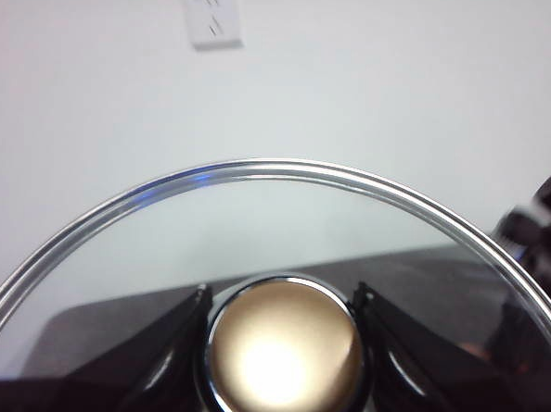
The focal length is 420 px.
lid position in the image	(259, 230)
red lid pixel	not visible
